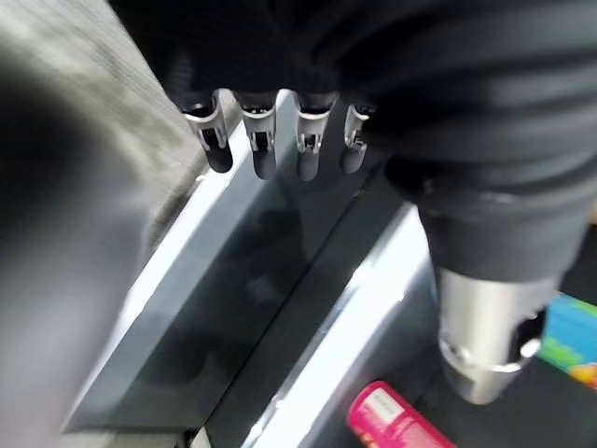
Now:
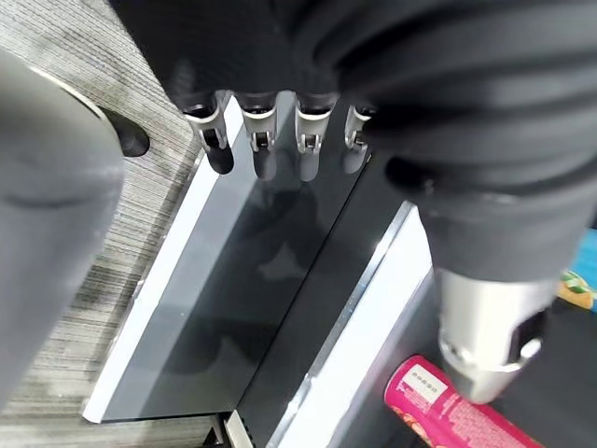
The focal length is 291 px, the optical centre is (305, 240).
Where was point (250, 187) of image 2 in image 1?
[243, 208]
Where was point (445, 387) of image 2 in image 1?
[402, 410]
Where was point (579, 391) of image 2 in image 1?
[522, 425]
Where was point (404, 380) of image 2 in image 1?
[366, 402]
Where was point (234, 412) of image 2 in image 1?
[202, 429]
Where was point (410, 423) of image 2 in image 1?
[369, 442]
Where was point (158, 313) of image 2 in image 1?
[140, 321]
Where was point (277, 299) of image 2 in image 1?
[257, 317]
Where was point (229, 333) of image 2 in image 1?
[206, 347]
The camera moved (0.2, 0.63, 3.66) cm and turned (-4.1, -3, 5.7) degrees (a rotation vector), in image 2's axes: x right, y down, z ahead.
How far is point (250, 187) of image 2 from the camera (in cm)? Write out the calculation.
Match in image 1: (243, 208)
Lens distortion: small
With the camera's turn undone = (243, 208) rotated by (4.1, 3, -5.7) degrees = (254, 193)
Parallax in y = 193 - 187 = 6 px, too small to triangulate
Estimated depth: about 48.6 cm
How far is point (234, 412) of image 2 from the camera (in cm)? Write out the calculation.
Match in image 1: (202, 429)
Lens distortion: small
With the camera's turn undone = (202, 429) rotated by (4.1, 3, -5.7) degrees = (240, 406)
Parallax in x = 240 - 234 = 6 px, too small to triangulate
Estimated depth: about 68.9 cm
